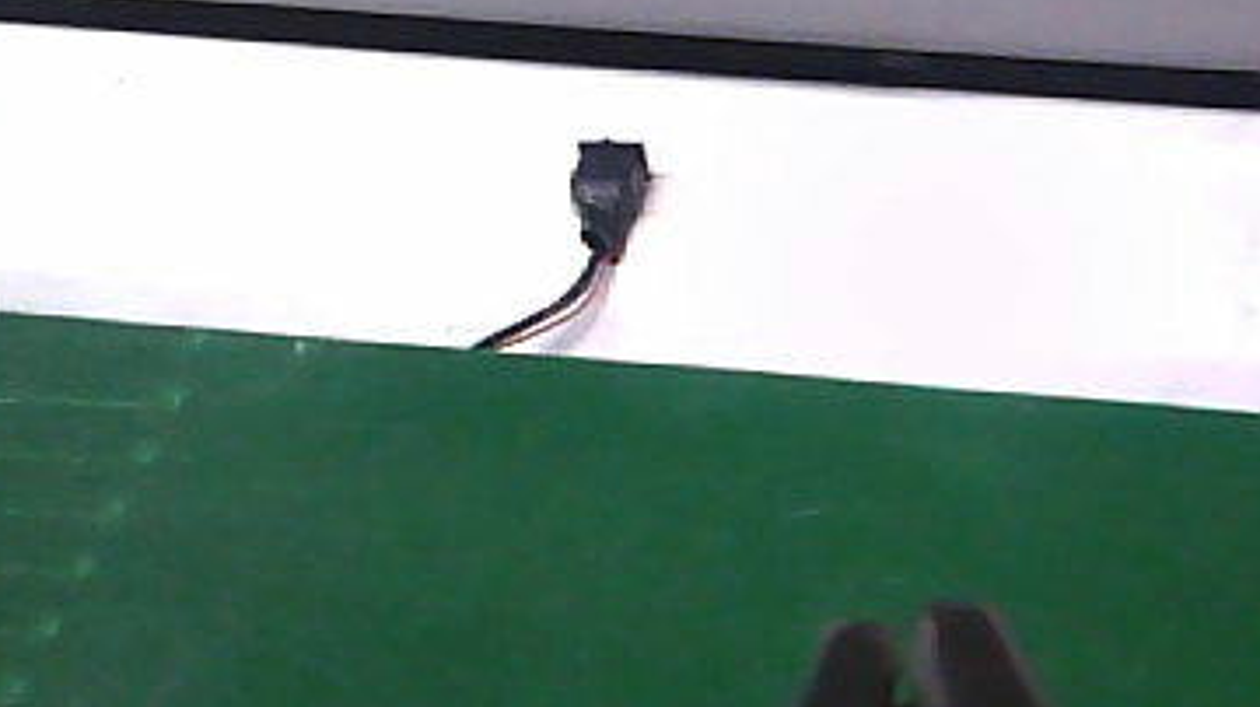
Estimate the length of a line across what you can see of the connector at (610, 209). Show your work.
Real span ≈ 3.7 cm
Endpoints: (610, 141), (610, 260)
Span in the image = 260 - 141 = 119 px
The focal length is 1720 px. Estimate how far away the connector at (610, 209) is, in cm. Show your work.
Depth = focal length · real span / span in the image = 1720 · 3.7 / 119 = 53.5 cm
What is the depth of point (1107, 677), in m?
0.328
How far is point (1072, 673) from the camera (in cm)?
32.9
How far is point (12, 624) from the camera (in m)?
0.353
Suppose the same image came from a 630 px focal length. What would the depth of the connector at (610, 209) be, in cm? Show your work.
Depth = focal length · real span / span in the image = 630 · 3.7 / 119 = 19.6 cm
